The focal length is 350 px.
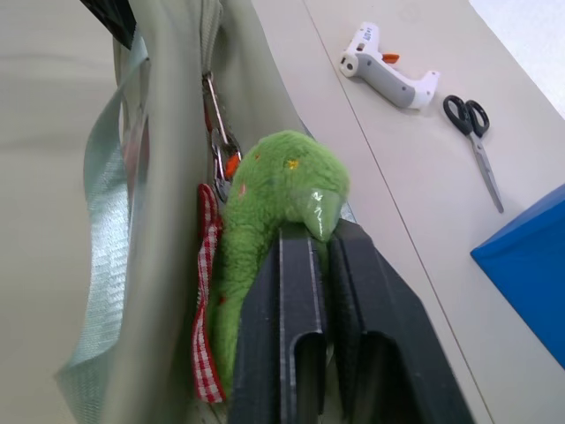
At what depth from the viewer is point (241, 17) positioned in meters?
0.141

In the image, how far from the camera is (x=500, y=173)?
397 mm

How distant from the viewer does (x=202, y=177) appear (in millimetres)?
100

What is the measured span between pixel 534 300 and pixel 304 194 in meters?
0.298

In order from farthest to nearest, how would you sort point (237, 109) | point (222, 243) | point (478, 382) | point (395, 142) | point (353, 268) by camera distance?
1. point (395, 142)
2. point (478, 382)
3. point (237, 109)
4. point (222, 243)
5. point (353, 268)

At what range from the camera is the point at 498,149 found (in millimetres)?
420

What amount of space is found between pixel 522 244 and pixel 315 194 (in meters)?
0.272

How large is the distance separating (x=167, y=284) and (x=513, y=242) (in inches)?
11.87

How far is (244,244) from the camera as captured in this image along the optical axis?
0.090 metres

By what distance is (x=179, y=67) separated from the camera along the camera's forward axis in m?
0.105

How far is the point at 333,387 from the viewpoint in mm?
69

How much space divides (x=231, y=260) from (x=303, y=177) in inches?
1.10

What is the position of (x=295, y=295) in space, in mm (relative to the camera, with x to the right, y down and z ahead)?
(3, 15, 61)

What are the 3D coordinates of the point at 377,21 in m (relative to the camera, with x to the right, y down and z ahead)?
(0.142, -0.272, 0.496)

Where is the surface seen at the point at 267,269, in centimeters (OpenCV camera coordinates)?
(-0.2, 1.1, 6.8)

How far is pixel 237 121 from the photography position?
137 mm

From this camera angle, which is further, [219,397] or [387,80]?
[387,80]

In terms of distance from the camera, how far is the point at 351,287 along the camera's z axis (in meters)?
0.064

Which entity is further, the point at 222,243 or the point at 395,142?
the point at 395,142

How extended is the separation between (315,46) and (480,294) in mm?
326

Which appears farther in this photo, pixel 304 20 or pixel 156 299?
pixel 304 20

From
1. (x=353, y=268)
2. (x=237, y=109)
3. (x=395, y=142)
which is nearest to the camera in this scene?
(x=353, y=268)

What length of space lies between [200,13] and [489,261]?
305 millimetres
